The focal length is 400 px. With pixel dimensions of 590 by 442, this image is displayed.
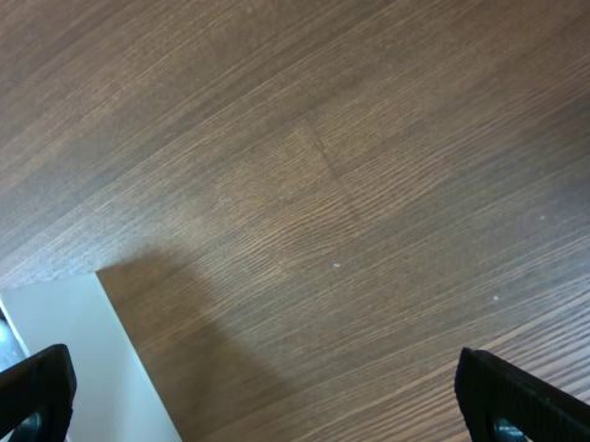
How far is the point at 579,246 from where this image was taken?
0.974ft

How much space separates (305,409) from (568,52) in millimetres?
338

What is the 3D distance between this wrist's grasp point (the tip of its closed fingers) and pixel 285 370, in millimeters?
249

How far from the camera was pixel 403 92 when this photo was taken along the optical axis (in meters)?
0.315

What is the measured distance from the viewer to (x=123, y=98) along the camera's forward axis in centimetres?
34.9

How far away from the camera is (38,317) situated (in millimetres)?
264

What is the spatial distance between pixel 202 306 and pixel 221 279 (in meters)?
0.030

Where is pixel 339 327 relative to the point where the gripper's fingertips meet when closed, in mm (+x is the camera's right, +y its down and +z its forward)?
(40, 50, 226)

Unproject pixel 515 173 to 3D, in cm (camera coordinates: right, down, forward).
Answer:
(16.4, -3.5, 30.3)

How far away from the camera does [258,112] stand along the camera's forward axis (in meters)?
0.331

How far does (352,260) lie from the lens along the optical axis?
320 mm

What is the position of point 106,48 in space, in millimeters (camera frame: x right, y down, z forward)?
(-172, -157, 351)

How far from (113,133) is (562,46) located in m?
0.366

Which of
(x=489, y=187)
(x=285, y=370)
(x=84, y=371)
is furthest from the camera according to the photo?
(x=285, y=370)

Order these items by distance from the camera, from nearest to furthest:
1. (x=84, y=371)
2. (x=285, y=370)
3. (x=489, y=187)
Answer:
(x=84, y=371) < (x=489, y=187) < (x=285, y=370)

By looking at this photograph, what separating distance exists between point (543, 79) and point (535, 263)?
13.6 cm

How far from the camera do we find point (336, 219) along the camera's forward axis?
32.2 cm

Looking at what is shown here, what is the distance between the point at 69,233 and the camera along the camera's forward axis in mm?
357

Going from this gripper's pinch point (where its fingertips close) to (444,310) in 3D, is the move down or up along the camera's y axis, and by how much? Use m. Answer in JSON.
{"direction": "down", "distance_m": 0.034}

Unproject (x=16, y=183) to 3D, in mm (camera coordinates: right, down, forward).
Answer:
(-266, -36, 365)

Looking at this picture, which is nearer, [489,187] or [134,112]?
[489,187]

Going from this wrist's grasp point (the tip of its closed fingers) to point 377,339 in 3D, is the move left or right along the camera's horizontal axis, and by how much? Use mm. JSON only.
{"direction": "right", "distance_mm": 70}

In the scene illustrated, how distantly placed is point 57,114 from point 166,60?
4.64 inches

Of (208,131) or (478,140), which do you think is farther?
(208,131)

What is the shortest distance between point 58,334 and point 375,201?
253 mm

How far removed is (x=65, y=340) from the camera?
27.7cm

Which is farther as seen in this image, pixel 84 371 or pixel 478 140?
pixel 478 140
